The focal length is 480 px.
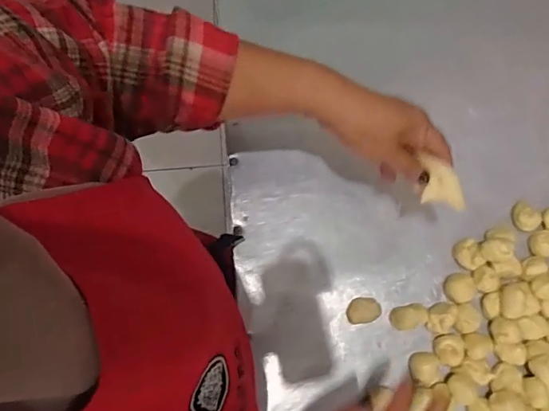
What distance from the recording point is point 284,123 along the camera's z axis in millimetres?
572

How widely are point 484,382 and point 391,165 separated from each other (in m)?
0.247

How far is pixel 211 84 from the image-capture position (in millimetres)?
388

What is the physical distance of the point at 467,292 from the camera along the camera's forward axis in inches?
19.85

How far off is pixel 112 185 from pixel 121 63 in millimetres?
139

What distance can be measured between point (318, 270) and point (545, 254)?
24.2cm

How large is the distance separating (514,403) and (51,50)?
0.508 meters

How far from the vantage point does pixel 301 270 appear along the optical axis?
53.1 cm

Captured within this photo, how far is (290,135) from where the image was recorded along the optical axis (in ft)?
1.904

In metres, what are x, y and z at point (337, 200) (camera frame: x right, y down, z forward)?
(0.071, -0.006, 0.544)

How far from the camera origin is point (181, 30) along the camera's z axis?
1.260 ft

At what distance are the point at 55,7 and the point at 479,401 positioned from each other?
0.516m

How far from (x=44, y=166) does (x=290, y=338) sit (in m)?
0.349

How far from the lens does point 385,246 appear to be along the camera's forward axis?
0.530 metres

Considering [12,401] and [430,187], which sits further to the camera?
[430,187]

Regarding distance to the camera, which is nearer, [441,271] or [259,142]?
[441,271]

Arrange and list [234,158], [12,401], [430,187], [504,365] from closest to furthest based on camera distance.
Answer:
[12,401] < [430,187] < [504,365] < [234,158]

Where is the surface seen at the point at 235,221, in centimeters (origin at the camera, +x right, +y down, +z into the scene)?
(-4.4, 1.9, 54.8)

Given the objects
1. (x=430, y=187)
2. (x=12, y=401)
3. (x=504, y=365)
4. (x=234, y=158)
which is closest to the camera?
(x=12, y=401)

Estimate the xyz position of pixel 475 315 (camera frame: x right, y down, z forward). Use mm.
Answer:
(209, 114, 498)

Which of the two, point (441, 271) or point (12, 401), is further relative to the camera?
point (441, 271)

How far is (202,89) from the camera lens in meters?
0.390

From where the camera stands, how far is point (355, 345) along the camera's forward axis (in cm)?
51.5
